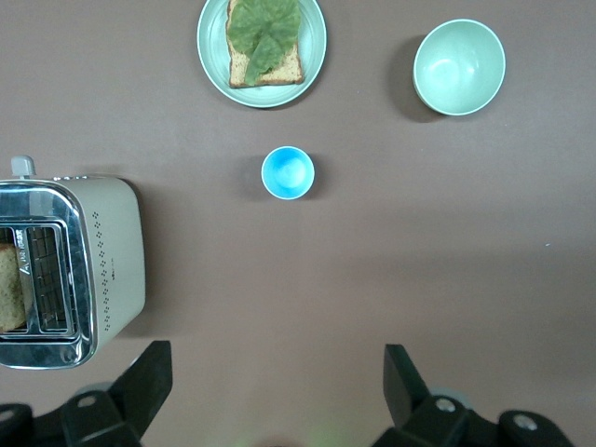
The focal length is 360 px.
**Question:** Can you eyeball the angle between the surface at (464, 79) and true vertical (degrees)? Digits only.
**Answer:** 73

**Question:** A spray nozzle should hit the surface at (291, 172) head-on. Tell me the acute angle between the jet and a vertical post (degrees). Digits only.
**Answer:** 8

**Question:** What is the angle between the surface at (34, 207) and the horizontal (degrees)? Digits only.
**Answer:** 1

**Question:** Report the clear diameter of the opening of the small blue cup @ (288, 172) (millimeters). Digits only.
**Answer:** 73

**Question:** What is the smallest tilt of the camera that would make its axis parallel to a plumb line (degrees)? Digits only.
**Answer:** 9

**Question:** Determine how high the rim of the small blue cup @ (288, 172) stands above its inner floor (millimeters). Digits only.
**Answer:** 48

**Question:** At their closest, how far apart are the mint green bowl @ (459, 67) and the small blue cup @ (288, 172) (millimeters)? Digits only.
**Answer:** 189

